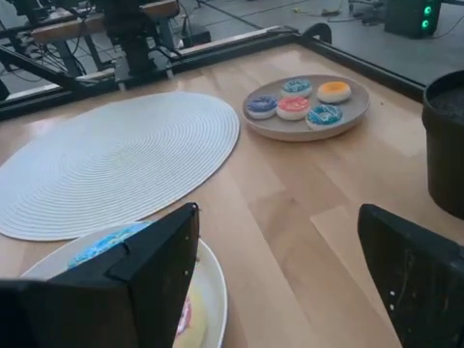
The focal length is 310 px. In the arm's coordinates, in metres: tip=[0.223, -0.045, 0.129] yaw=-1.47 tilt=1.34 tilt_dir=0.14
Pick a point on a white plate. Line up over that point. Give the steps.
White plate: at (207, 279)
Where the gripper would land: below the picture
Gap right in the picture ~ -0.063 m
Gap up in the picture ~ 0.078 m
Picture right, in the arm's axes = (cos(yaw), sin(yaw)) = (cos(-1.47), sin(-1.47)) = (0.101, -0.995)
Picture up, in the arm's axes = (-sin(yaw), cos(yaw)) = (0.995, 0.101)
Move = gap right * picture right + gap up * picture up = -0.063 * (0.101, -0.995) + 0.078 * (0.995, 0.101) = (0.071, 0.071) m
Goal = tip + move = (0.223, -0.045) + (0.071, 0.071) = (0.294, 0.026) m
Length of the move = sqrt(0.071**2 + 0.071**2) = 0.100 m
Lined up before moving (within 0.02 m)? 0.100 >= 0.02, so no
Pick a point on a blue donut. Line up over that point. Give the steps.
Blue donut: at (326, 114)
Where the gripper would land: below the picture
Gap right in the picture ~ 0.079 m
Gap up in the picture ~ 0.315 m
Picture right, in the arm's axes = (cos(yaw), sin(yaw)) = (cos(-1.47), sin(-1.47)) = (0.101, -0.995)
Picture up, in the arm's axes = (-sin(yaw), cos(yaw)) = (0.995, 0.101)
Move = gap right * picture right + gap up * picture up = 0.079 * (0.101, -0.995) + 0.315 * (0.995, 0.101) = (0.321, -0.047) m
Goal = tip + move = (0.223, -0.045) + (0.321, -0.047) = (0.544, -0.092) m
Length of the move = sqrt(0.321**2 + (-0.047)**2) = 0.324 m
Lined up before moving (within 0.02 m)? 0.324 >= 0.02, so no
